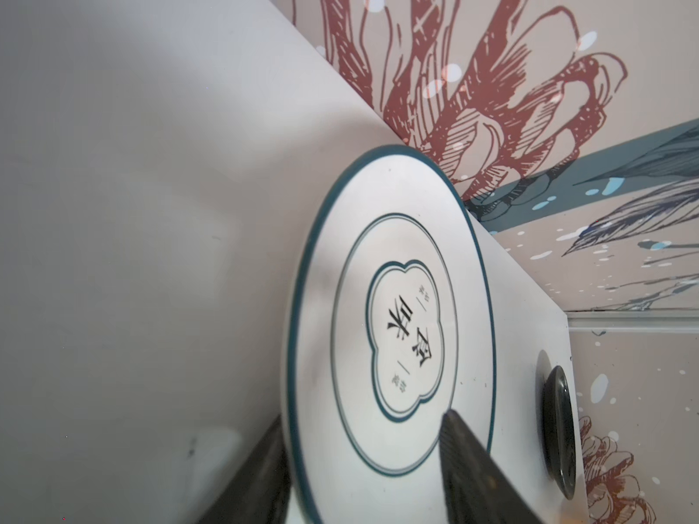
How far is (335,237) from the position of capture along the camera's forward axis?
11.0 centimetres

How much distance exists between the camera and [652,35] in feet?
0.428

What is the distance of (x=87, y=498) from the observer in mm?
65

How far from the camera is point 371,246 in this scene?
13.1cm

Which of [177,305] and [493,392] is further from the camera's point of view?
[493,392]

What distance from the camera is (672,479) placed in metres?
0.548

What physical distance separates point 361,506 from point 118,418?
8.9 cm

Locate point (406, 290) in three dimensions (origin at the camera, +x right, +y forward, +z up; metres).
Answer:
(0.030, 0.152, -0.014)

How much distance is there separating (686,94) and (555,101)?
0.072 meters

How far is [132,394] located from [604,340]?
0.902 meters

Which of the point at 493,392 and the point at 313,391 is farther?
the point at 493,392

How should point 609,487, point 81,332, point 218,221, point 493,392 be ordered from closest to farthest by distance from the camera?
1. point 81,332
2. point 218,221
3. point 493,392
4. point 609,487

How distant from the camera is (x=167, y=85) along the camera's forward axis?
0.084 m

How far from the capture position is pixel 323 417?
101 millimetres

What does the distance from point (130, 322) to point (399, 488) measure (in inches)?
4.86

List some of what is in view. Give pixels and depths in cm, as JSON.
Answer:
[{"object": "plate", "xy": [384, 326], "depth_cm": 13.4}]

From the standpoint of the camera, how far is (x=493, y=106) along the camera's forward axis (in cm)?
17.4

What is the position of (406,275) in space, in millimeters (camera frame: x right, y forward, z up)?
(31, 153, -7)
